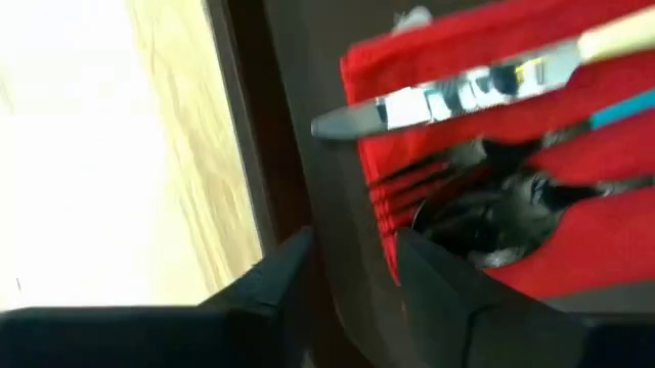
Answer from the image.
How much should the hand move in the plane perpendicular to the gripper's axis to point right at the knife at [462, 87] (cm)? Translate 4.2 centimeters to the right and 4.8 centimeters up.
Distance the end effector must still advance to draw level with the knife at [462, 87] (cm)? Roughly 4.0 centimeters ahead of the tips.
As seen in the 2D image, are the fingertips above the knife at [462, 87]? No.
